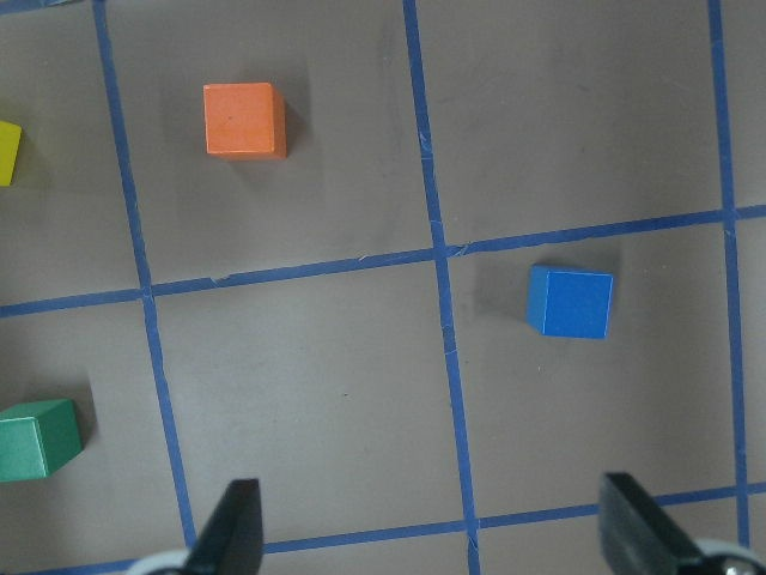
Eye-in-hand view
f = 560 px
To aim at the blue block at <570, 300>, where should the TCP go, across and up or down in cm? No need to be exact. Return JSON. Count right and up as positive.
=> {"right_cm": 12, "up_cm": 2}
To aim at the yellow block at <8, 131>, where should the TCP go, across and up or down in cm? No need to be exact. Return JSON. Use signs: + is right and up.
=> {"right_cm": -30, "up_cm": 15}
How far do the fingertips need to slide left or right to match up with the green block at <38, 431> in cm? No need to be exact. Return JSON. Use signs: + is right.
=> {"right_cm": -28}
How far ahead of the fingertips, in the direction they point, is the green block at <38, 431> in cm? No need to be exact. Return JSON.
=> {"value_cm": 25}
If the end effector travels 40 centimeters straight along where it's pointed, does it stop short of the blue block at <570, 300>? Return JSON.
=> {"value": false}
How far ahead of the fingertips, in the direction they point, is the yellow block at <8, 131> in cm? No need to be exact. Return JSON.
=> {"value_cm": 28}
